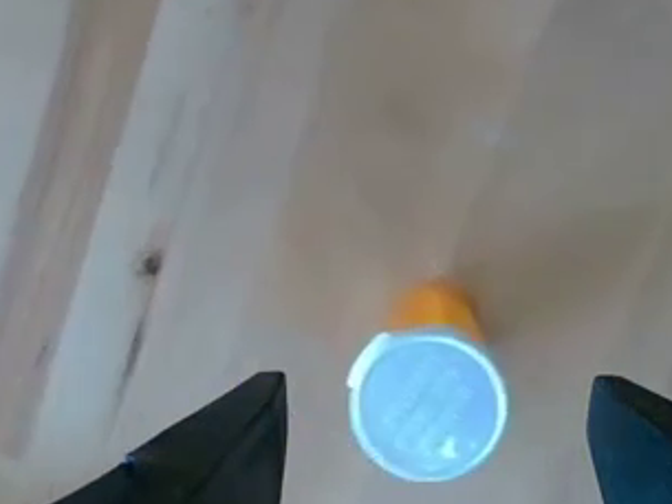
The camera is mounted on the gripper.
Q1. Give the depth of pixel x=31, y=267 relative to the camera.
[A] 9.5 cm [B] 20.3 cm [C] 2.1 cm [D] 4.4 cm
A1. B

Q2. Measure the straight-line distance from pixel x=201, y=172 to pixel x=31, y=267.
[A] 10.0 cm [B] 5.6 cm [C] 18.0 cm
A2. B

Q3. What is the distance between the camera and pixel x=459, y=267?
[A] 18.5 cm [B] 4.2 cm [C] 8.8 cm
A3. A

